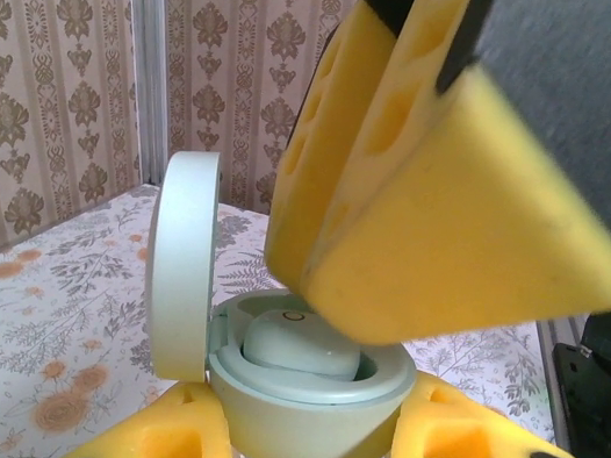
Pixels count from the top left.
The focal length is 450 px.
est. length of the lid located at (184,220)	4.6 cm
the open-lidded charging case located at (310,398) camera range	7.9 cm
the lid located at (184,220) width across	1.1 cm
